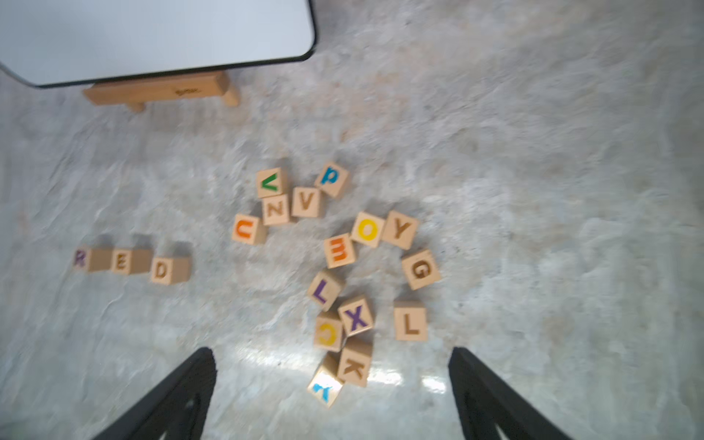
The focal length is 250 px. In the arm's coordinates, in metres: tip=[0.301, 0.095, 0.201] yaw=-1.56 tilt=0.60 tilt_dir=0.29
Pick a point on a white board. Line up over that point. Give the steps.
White board: pixel (67, 41)
Going straight down, the gripper lands at: (369, 287)
Gap right in the picture ≈ -0.333 m
Gap up in the picture ≈ 0.257 m
Picture right, in the arm's axes = (cos(yaw), sin(yaw)) = (cos(-1.56), sin(-1.56)) = (0.011, -1.000)
Picture up, in the arm's axes = (-sin(yaw), cos(yaw)) = (1.000, 0.011)
Move = gap right · picture right + gap up · picture up = -0.333 · (0.011, -1.000) + 0.257 · (1.000, 0.011) = (0.253, 0.336) m
Target = tip + move = (0.301, 0.095) + (0.253, 0.336) = (0.554, 0.431) m
Length of the move = √(0.253² + 0.336²) = 0.421 m
Lined up before moving (within 0.02 m)? 0.421 ≥ 0.02, so no
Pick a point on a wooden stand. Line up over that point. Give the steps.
Wooden stand: pixel (133, 92)
Going straight down, the gripper lands at: (369, 287)
Gap right in the picture ≈ -0.285 m
Gap up in the picture ≈ 0.218 m
Picture right, in the arm's axes = (cos(yaw), sin(yaw)) = (cos(-1.56), sin(-1.56)) = (0.011, -1.000)
Picture up, in the arm's axes = (-sin(yaw), cos(yaw)) = (1.000, 0.011)
Move = gap right · picture right + gap up · picture up = -0.285 · (0.011, -1.000) + 0.218 · (1.000, 0.011) = (0.215, 0.287) m
Target = tip + move = (0.301, 0.095) + (0.215, 0.287) = (0.516, 0.382) m
Length of the move = √(0.215² + 0.287²) = 0.359 m
Lined up before moving (within 0.02 m)? 0.359 ≥ 0.02, so no
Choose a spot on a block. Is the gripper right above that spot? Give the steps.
Block: pixel (421, 271)
Going straight down, the gripper lands at: (369, 287)
Gap right in the picture ≈ 0.053 m
Gap up in the picture ≈ 0.020 m
Picture right, in the arm's axes = (cos(yaw), sin(yaw)) = (cos(-1.56), sin(-1.56)) = (0.011, -1.000)
Picture up, in the arm's axes = (-sin(yaw), cos(yaw)) = (1.000, 0.011)
Move = gap right · picture right + gap up · picture up = 0.053 · (0.011, -1.000) + 0.020 · (1.000, 0.011) = (0.021, -0.053) m
Target = tip + move = (0.301, 0.095) + (0.021, -0.053) = (0.322, 0.042) m
Length of the move = √(0.021² + (-0.053)²) = 0.057 m
Lined up (within 0.02 m)? 0.057 ≥ 0.02, so no
